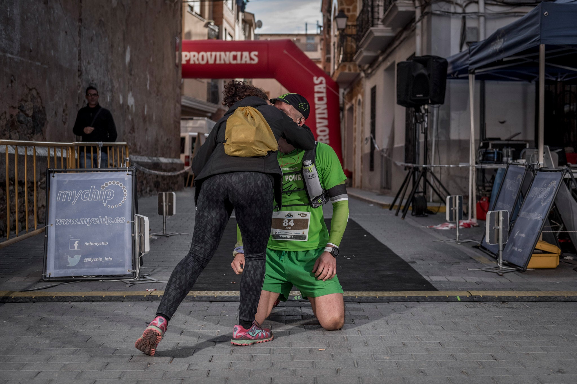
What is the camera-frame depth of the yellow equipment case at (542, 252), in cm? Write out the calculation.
Edges: (528, 262), (559, 262)
Physical size across the line of sight ≈ 30.0 cm
Size in pixels = 559 − 528 = 31 px
Focal length ≈ 590 px
Depth = focal length × physical size / size in pixels = 590 × 30.0 / 31 = 571.0 cm
